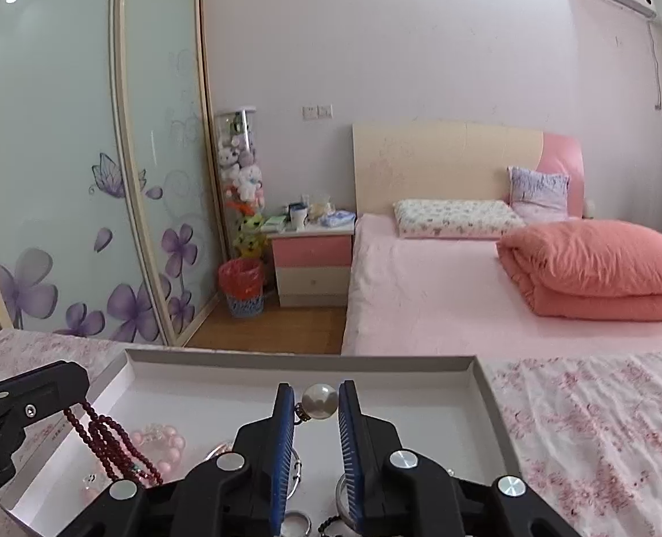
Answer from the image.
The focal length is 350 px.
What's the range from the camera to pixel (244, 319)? Approximately 1915mm.
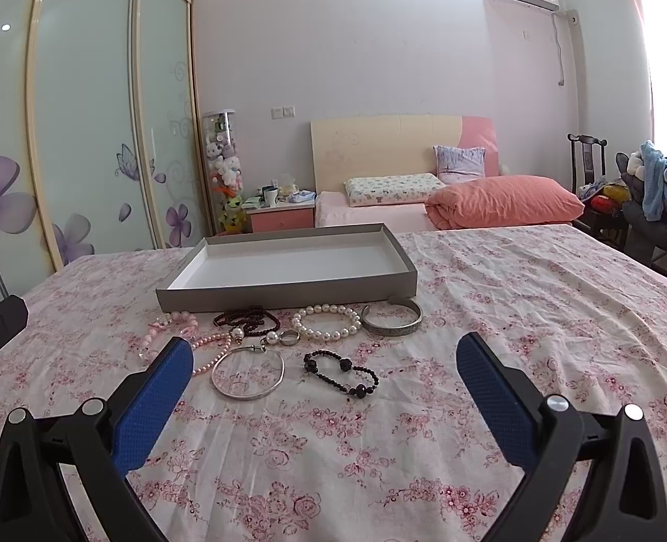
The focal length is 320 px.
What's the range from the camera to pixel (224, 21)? Approximately 1786mm.
